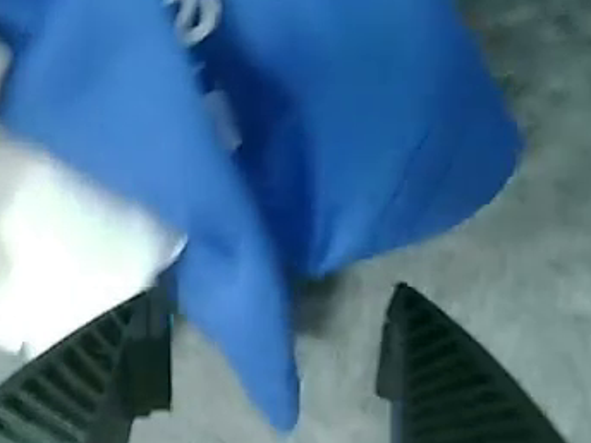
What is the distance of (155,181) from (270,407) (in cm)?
6.0

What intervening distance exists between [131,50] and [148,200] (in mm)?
32

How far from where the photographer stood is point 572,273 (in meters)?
0.196

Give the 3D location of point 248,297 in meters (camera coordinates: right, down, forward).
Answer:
(-0.010, 0.017, 0.168)

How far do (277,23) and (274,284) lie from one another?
57 millimetres

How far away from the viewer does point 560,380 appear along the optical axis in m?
0.201

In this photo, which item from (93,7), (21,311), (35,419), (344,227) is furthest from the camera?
(21,311)

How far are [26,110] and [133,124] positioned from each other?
2.4 cm

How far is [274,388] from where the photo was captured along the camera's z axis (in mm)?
176

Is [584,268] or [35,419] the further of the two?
[584,268]

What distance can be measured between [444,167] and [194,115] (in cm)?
5.0

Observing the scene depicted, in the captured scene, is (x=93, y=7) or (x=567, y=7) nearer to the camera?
(x=93, y=7)

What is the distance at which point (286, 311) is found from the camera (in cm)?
16.8

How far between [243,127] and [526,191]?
71 mm

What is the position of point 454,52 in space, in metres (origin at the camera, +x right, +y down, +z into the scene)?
(0.030, -0.033, 0.152)

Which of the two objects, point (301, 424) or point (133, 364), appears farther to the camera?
point (301, 424)

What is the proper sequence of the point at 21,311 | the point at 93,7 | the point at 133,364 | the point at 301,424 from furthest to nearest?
the point at 301,424
the point at 21,311
the point at 93,7
the point at 133,364

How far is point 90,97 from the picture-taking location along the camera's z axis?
0.154 m

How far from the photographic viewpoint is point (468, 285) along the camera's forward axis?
20.1 centimetres

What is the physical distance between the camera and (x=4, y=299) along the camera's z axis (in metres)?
0.195

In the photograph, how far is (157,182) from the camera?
0.518 ft

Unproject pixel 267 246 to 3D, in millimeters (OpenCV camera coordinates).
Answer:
(-6, 5, 160)

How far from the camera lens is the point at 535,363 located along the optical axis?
0.661 ft
